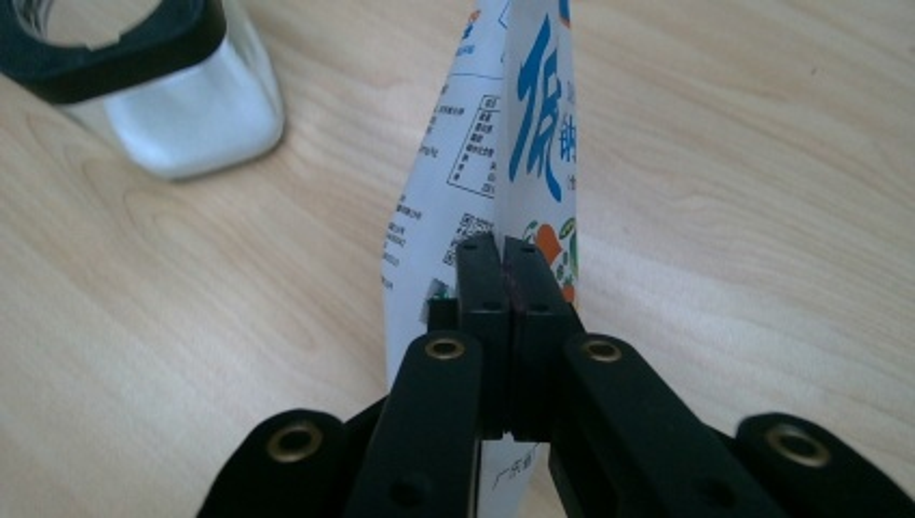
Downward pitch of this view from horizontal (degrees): 74°
